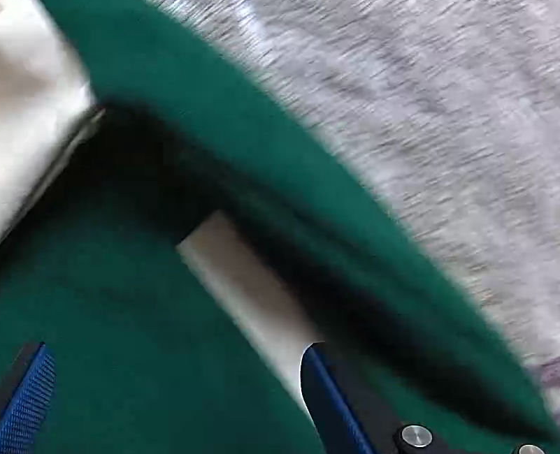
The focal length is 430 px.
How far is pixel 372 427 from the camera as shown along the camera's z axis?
0.08 m

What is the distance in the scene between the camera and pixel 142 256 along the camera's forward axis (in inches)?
7.23

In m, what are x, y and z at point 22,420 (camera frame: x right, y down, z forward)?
(-0.055, 0.044, 0.076)

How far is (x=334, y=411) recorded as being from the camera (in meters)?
0.09

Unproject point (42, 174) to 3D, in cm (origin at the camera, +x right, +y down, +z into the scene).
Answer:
(-10.5, -2.4, 17.1)

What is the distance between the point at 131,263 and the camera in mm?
184

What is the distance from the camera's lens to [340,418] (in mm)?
86

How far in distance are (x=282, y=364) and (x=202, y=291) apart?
46 millimetres

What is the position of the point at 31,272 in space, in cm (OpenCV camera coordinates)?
(-12.2, 2.3, 18.9)

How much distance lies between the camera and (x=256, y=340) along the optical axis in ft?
0.58

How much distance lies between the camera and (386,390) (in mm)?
162

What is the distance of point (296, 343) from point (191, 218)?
6.8cm

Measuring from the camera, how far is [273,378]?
17.4 centimetres

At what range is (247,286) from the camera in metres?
0.18
